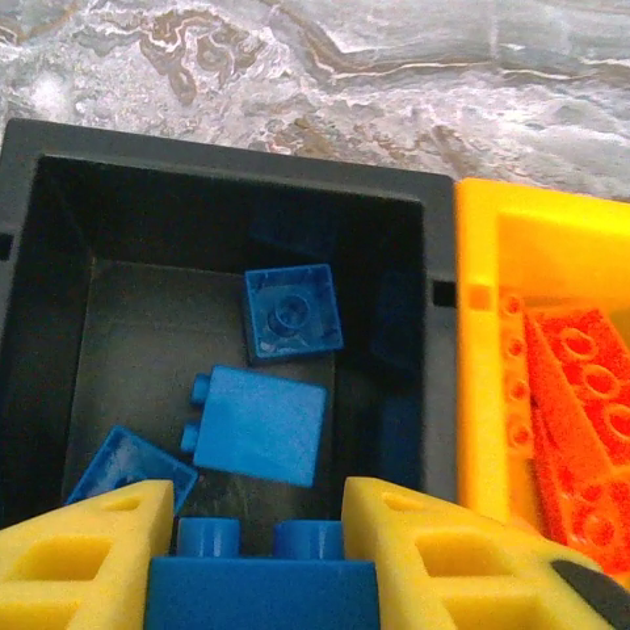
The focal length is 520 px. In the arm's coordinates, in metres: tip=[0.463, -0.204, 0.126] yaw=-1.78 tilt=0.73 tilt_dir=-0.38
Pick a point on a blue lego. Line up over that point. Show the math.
Blue lego: pixel (260, 584)
Where the gripper would land: (260, 509)
Error right in the image ≈ -0.004 m
Error up in the image ≈ -0.007 m
Image right, in the arm's axes = (cos(yaw), sin(yaw)) = (cos(-1.78), sin(-1.78)) = (-0.208, -0.978)
Image up, in the arm's axes = (-sin(yaw), cos(yaw)) = (0.978, -0.208)
Move = error right × image right + error up × image up = -0.004 × (-0.208, -0.978) + (-0.007) × (0.978, -0.208) = (-0.006, 0.005) m
Target = tip + move = (0.463, -0.204) + (-0.006, 0.005) = (0.457, -0.199) m
Distance to move = √((-0.006)² + 0.005²) = 0.008 m
Already lined up (within 0.02 m)? 0.008 < 0.02, so yes
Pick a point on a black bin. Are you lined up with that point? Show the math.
Black bin: pixel (221, 164)
Where the gripper would land: (260, 509)
Error right in the image ≈ -0.007 m
Error up in the image ≈ 0.083 m
Image right, in the arm's axes = (cos(yaw), sin(yaw)) = (cos(-1.78), sin(-1.78)) = (-0.208, -0.978)
Image up, in the arm's axes = (-sin(yaw), cos(yaw)) = (0.978, -0.208)
Move = error right × image right + error up × image up = -0.007 × (-0.208, -0.978) + 0.083 × (0.978, -0.208) = (0.083, -0.010) m
Target = tip + move = (0.463, -0.204) + (0.083, -0.010) = (0.546, -0.214) m
Distance to move = √(0.083² + (-0.010)²) = 0.084 m
Lined up (within 0.02 m)? 0.084 ≥ 0.02, so no
